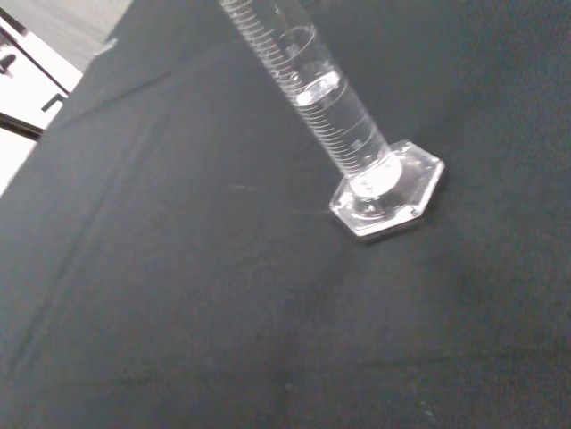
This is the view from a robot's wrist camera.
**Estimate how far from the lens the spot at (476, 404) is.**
Roughly 197 millimetres from the viewpoint.

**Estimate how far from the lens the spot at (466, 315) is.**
Roughly 221 millimetres from the viewpoint.

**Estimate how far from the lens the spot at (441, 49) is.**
Roughly 343 millimetres from the viewpoint.

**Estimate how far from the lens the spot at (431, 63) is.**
Roughly 340 millimetres from the viewpoint.

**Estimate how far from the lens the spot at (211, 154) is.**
Roughly 423 millimetres from the viewpoint.

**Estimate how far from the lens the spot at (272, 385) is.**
Roughly 253 millimetres from the viewpoint.

